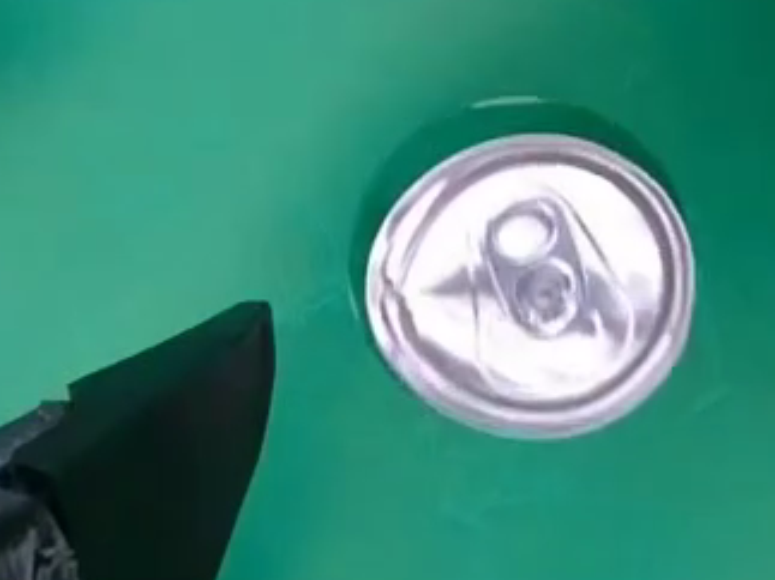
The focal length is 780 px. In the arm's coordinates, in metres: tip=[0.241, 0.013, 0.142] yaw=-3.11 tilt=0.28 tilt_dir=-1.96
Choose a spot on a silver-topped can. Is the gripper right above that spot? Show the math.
Silver-topped can: at (521, 243)
Spot straight below the gripper: (516, 316)
Error right in the picture ≈ 0.001 m
Error up in the picture ≈ 0.013 m
Picture right, in the arm's axes = (cos(yaw), sin(yaw)) = (cos(-3.11), sin(-3.11)) = (-1.000, -0.032)
Picture up, in the arm's axes = (-sin(yaw), cos(yaw)) = (0.032, -1.000)
Move = error right × picture right + error up × picture up = 0.001 × (-1.000, -0.032) + 0.013 × (0.032, -1.000) = (-0.001, -0.013) m
Target = tip + move = (0.241, 0.013) + (-0.001, -0.013) = (0.240, 0.000) m
Distance to move = √((-0.001)² + (-0.013)²) = 0.013 m
Lined up (within 0.02 m)? 0.013 < 0.02, so yes
